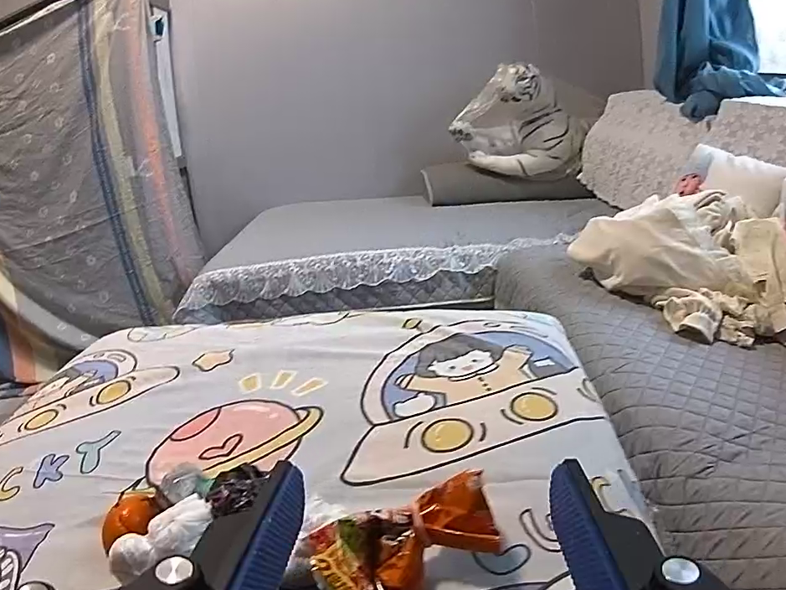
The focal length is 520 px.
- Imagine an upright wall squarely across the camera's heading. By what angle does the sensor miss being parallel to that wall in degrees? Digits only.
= 20
